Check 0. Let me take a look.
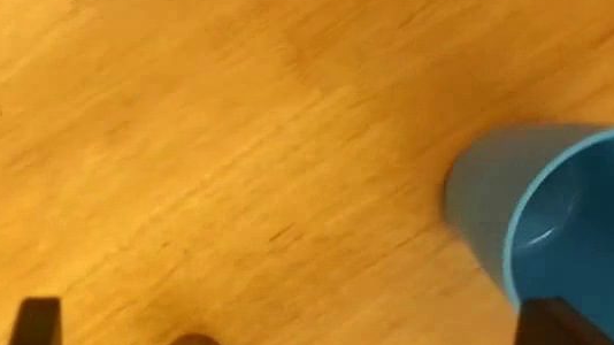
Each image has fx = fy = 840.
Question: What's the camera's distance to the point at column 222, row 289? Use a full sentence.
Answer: Seen from the camera, the point at column 222, row 289 lies at a depth of 0.351 m.

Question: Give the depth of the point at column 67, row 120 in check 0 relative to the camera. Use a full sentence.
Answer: The picture puts the point at column 67, row 120 in check 0 at a depth of 0.326 m.

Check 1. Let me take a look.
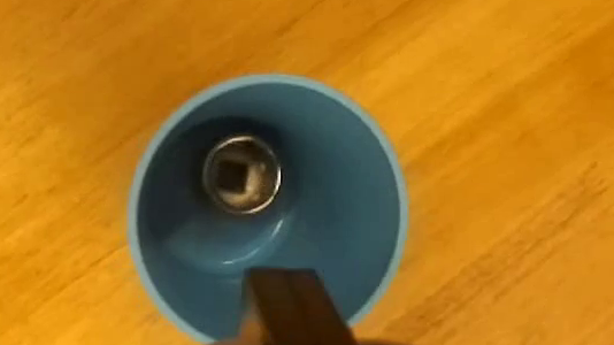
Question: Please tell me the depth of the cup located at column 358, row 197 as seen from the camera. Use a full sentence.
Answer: Measured from the camera, the cup located at column 358, row 197 is 0.269 m away.

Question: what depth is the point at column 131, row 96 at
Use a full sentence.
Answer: The point at column 131, row 96 has a depth from the camera of 0.301 m.

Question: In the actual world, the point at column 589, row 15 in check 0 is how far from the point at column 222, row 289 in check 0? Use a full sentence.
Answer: The straight-line distance between the point at column 589, row 15 in check 0 and the point at column 222, row 289 in check 0 is 0.177 m.

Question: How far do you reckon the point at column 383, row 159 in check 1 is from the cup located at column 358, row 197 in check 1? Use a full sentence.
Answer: The straight-line distance between the point at column 383, row 159 in check 1 and the cup located at column 358, row 197 in check 1 is 0.032 m.

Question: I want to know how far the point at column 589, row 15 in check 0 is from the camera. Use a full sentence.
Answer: From the lens, the point at column 589, row 15 in check 0 is about 0.357 m away.

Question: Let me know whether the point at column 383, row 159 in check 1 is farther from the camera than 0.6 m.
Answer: No

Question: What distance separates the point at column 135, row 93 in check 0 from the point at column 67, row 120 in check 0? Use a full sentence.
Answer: The straight-line distance between the point at column 135, row 93 in check 0 and the point at column 67, row 120 in check 0 is 0.029 m.

